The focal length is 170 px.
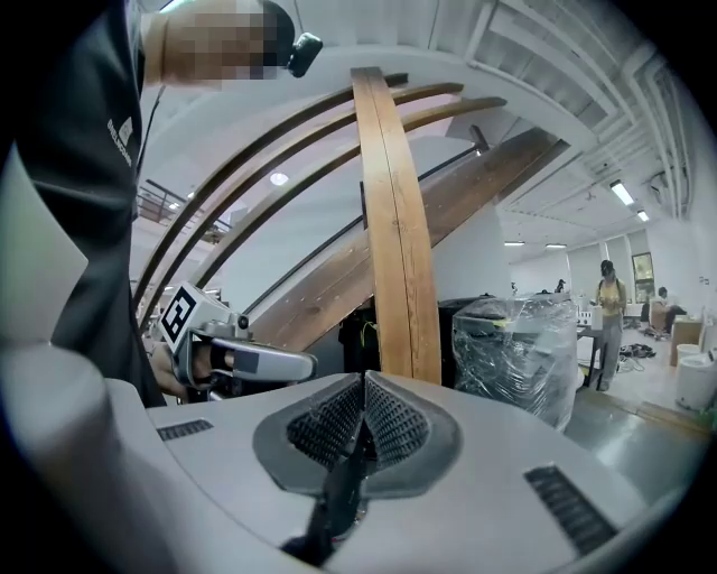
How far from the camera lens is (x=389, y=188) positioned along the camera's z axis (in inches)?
17.25

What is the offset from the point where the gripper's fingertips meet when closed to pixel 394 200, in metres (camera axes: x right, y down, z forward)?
(0.096, -0.294, 0.328)

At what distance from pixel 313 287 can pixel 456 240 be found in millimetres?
1982

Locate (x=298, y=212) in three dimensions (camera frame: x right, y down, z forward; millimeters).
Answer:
(-822, -957, 1990)

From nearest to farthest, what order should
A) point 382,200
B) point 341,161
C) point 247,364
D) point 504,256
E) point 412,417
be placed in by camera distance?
point 412,417 → point 247,364 → point 382,200 → point 341,161 → point 504,256

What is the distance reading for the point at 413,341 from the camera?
40.2cm

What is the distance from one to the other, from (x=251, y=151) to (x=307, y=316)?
77.0 cm

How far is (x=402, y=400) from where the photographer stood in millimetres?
72

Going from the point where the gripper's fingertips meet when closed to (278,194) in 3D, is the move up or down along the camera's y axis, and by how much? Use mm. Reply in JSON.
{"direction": "up", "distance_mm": 373}

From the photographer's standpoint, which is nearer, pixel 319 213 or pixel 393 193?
pixel 393 193

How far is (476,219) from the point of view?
1950mm

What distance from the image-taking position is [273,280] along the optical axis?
1.936 metres

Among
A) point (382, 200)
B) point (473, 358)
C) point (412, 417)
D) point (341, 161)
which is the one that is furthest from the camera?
point (473, 358)

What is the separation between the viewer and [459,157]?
2058 mm

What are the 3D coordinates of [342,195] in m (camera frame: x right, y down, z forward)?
(-0.264, -1.172, 2.006)

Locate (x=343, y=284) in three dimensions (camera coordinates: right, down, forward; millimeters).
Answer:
(-66, -10, 575)

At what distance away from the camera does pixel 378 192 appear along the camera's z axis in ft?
1.440

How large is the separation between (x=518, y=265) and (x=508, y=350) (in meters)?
3.908

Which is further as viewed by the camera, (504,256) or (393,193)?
(504,256)

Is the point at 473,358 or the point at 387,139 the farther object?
the point at 473,358

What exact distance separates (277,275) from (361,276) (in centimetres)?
171.9

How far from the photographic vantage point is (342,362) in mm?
1307

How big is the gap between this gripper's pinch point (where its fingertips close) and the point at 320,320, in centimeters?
48.4

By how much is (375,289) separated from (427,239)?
19.0cm

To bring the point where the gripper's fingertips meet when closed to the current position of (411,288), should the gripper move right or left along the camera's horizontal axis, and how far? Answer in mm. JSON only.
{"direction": "right", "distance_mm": 129}

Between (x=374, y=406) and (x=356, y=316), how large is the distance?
97.9 cm

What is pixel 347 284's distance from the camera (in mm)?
574
